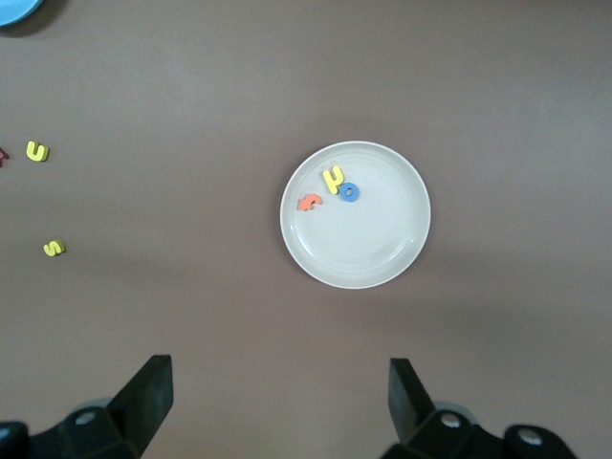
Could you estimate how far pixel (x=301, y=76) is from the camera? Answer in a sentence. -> The distance between the camera and pixel (x=301, y=76) comes out to 48.2 cm.
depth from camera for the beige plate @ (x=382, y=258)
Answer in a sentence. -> The depth at the beige plate @ (x=382, y=258) is 51.4 cm.
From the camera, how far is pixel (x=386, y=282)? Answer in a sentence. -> Relative to the camera, pixel (x=386, y=282) sits at a depth of 52.7 cm.
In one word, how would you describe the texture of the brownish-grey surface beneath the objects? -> Smooth
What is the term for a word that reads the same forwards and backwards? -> Such a word is called a palindrome.
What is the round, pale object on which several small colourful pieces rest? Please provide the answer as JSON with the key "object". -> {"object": "plate"}
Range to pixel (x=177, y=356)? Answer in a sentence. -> The camera sees pixel (x=177, y=356) at a depth of 56.9 cm.
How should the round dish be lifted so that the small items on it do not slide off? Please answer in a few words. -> Keep it level and lift slowly.
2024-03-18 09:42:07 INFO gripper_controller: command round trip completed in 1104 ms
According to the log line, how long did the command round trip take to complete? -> The command round trip took 1104 ms to complete.
